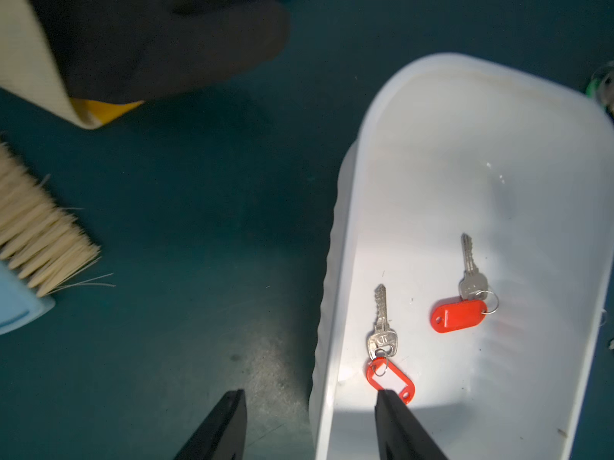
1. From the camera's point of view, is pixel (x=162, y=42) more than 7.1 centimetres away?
Yes.
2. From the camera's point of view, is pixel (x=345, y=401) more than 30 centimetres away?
No.
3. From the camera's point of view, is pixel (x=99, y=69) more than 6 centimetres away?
Yes.
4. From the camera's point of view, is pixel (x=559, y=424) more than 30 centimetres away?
No.
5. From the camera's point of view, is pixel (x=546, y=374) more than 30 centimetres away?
No.
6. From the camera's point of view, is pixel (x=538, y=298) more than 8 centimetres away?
Yes.
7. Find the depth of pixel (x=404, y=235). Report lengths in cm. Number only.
18.4
